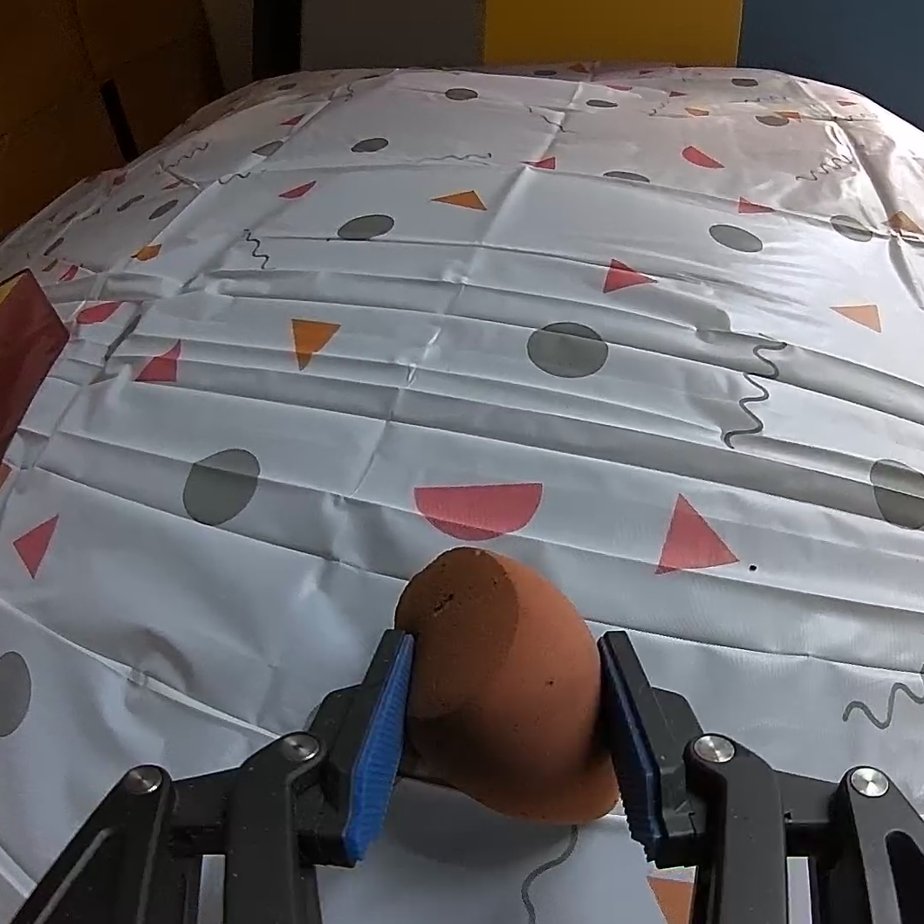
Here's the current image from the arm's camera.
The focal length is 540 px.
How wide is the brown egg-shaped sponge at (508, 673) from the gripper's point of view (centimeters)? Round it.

4 cm

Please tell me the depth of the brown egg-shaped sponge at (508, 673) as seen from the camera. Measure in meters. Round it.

0.10 m

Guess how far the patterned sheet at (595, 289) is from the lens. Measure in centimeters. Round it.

22 cm

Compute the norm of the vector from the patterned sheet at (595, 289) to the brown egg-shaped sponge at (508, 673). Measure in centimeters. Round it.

18 cm

